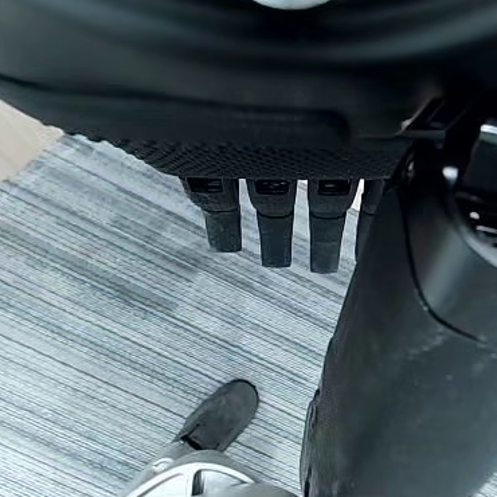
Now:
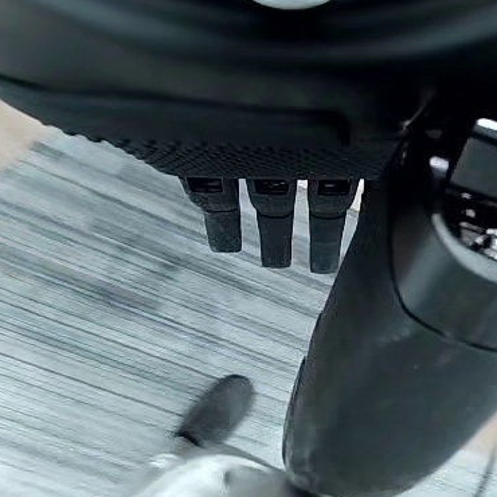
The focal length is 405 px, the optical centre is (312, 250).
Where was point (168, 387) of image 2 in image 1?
[177, 389]
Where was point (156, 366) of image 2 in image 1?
[166, 366]
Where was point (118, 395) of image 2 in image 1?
[129, 393]
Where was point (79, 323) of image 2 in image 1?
[96, 318]
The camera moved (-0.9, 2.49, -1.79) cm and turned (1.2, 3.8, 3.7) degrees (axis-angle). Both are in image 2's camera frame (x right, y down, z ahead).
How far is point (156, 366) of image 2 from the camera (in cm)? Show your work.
In image 1: (166, 366)
Lens distortion: small
With the camera's turn undone = (166, 366) rotated by (-1.2, -3.8, -3.7) degrees = (142, 389)
Shift in y = 389 − 366 = 23 px
Pixels from centre = 389 − 250 = 139 px
Depth = (focal length × move down − pixels from centre × move ahead) ÷ shift = (405 × 2.49 − 139 × (-1.79)) ÷ 23 = (1008.45 − (-248.81)) ÷ 23 = 1257.26 ÷ 23 = 54.7 cm
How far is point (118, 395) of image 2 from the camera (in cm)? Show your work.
In image 1: (129, 393)
Lens distortion: small
With the camera's turn undone = (129, 393) rotated by (-1.2, -3.8, -3.7) degrees = (104, 420)
Shift in y = 420 − 395 = 25 px
Pixels from centre = 420 − 250 = 170 px
Depth = (focal length × move down − pixels from centre × move ahead) ÷ shift = (405 × 2.49 − 170 × (-1.79)) ÷ 25 = (1008.45 − (-304.3)) ÷ 25 = 1312.75 ÷ 25 = 52.5 cm
